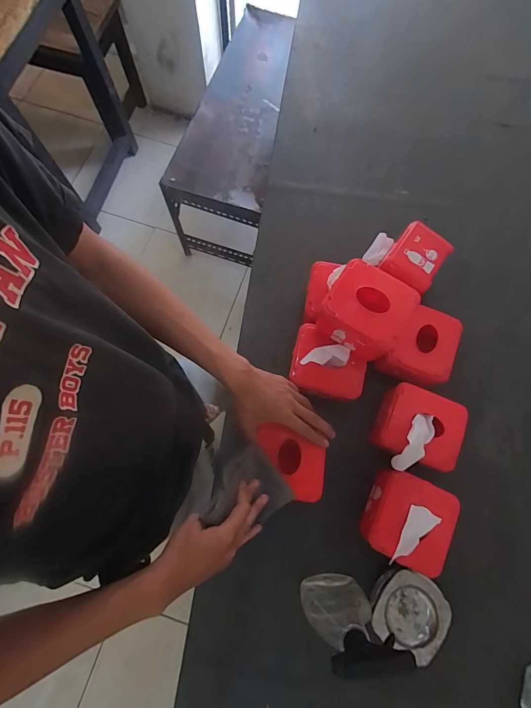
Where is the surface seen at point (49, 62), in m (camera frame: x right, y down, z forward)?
(-0.879, -1.184, 1.375)

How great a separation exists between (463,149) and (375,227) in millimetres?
344

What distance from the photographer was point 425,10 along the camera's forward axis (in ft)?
2.849

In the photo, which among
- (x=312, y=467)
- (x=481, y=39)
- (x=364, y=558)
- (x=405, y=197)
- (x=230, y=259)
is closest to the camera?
(x=312, y=467)

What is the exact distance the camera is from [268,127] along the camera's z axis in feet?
4.107

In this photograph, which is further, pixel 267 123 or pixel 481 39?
pixel 267 123

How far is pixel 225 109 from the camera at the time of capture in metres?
1.282

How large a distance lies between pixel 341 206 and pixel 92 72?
131.1 cm

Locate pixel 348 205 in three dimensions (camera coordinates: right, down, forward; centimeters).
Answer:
(18.9, -33.5, 76.7)

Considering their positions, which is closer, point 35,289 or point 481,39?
point 35,289

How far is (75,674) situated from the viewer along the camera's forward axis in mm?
1206

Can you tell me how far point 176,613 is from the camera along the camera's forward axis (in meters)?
1.187

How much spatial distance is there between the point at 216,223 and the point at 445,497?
1141 millimetres

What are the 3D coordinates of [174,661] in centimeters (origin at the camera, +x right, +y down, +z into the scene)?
(-29.3, 99.2, 109.2)

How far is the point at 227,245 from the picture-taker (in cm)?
142.0

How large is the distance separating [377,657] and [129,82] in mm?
2325

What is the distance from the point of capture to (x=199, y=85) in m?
1.552

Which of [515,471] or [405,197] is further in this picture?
[405,197]

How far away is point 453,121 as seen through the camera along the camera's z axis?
0.852m

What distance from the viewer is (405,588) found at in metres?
0.548

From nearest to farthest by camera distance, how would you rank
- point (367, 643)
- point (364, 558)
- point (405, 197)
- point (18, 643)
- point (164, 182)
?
point (18, 643)
point (367, 643)
point (364, 558)
point (405, 197)
point (164, 182)

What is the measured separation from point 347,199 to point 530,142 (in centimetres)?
50.1

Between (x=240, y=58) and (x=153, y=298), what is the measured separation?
1.482 meters
